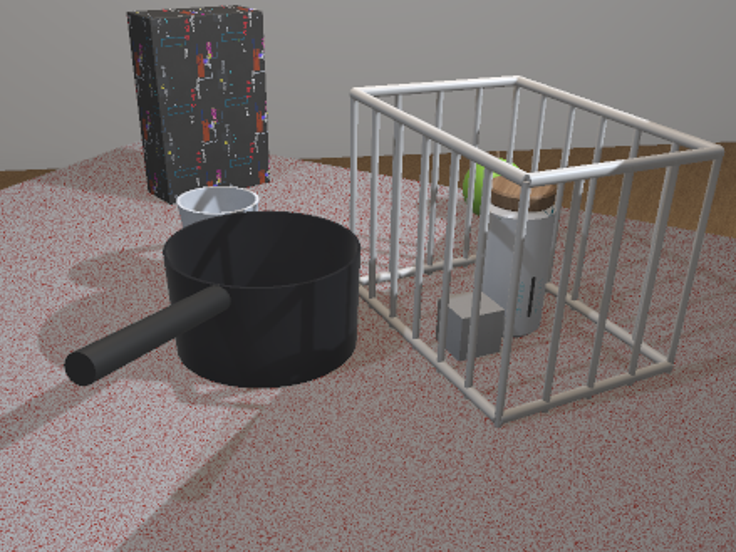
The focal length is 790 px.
How far back from the lens is the box at 200,98?
roughly 103.2 cm
How far back from the lens is the jar at 532,250?
roughly 71.1 cm
How far back from the lens is the pot at 247,319?
roughly 64.0 cm
How far back from the lens is the point at 205,180?
roughly 107.6 cm
How far back from the lens is the block at 460,326?
roughly 70.1 cm
How far back from the lens is the point at 183,343?
roughly 68.8 cm
